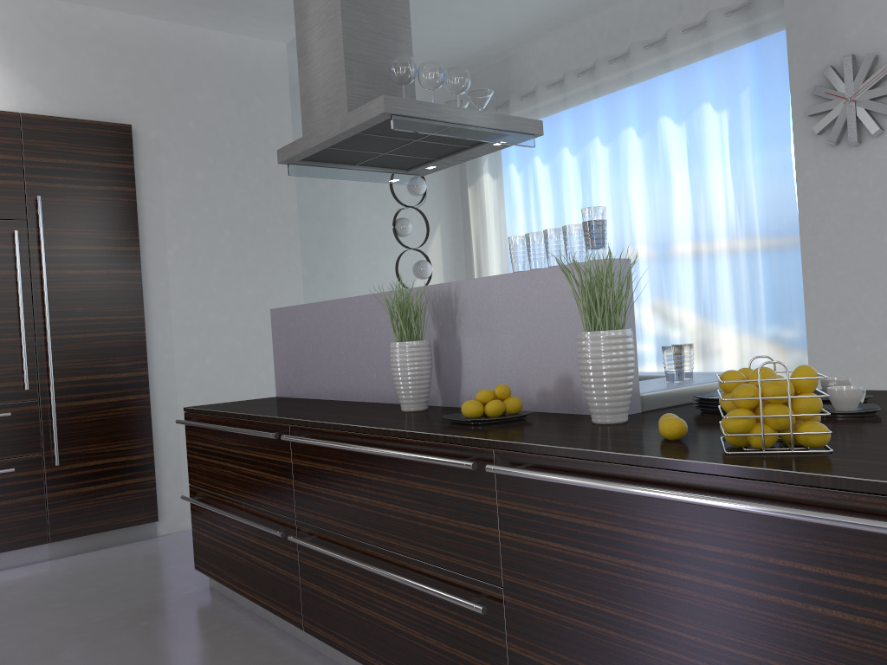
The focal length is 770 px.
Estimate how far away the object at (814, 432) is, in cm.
145.3
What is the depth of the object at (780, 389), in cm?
147.4
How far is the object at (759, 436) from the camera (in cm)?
148.1
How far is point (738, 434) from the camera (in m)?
1.505
